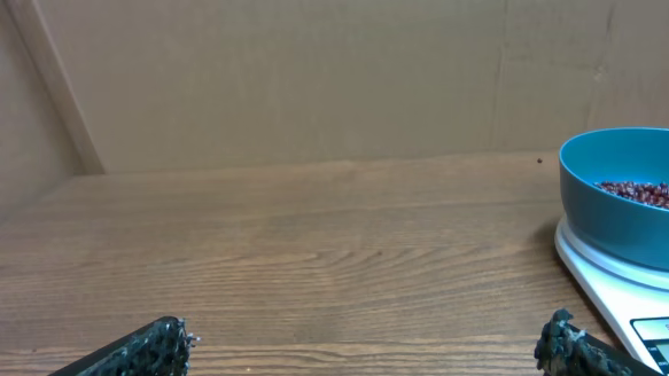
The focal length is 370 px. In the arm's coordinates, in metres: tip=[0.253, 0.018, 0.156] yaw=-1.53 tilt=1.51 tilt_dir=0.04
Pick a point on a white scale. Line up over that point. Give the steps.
White scale: at (667, 310)
Spot straight below the gripper: below the image
Gap right in the image ≈ 0.211 m
Gap up in the image ≈ 0.130 m
Image right, in the arm's axes = (cos(yaw), sin(yaw)) = (cos(-1.53), sin(-1.53)) = (0.041, -0.999)
Image up, in the arm's axes = (-sin(yaw), cos(yaw)) = (0.999, 0.041)
Move = gap right × image right + gap up × image up = 0.211 × (0.041, -0.999) + 0.130 × (0.999, 0.041) = (0.139, -0.205) m
New position = tip + move = (0.253, 0.018) + (0.139, -0.205) = (0.392, -0.187) m
Length of the move = √(0.139² + (-0.205)²) = 0.248 m
Lined up to begin with (within 0.02 m)? 0.248 ≥ 0.02, so no
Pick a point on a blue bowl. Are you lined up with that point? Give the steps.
Blue bowl: at (667, 240)
Spot straight below the gripper: below the image
Gap right in the image ≈ 0.206 m
Gap up in the image ≈ 0.148 m
Image right, in the arm's axes = (cos(yaw), sin(yaw)) = (cos(-1.53), sin(-1.53)) = (0.041, -0.999)
Image up, in the arm's axes = (-sin(yaw), cos(yaw)) = (0.999, 0.041)
Move = gap right × image right + gap up × image up = 0.206 × (0.041, -0.999) + 0.148 × (0.999, 0.041) = (0.156, -0.200) m
New position = tip + move = (0.253, 0.018) + (0.156, -0.200) = (0.409, -0.182) m
Length of the move = √(0.156² + (-0.200)²) = 0.254 m
Lined up (within 0.02 m)? 0.254 ≥ 0.02, so no
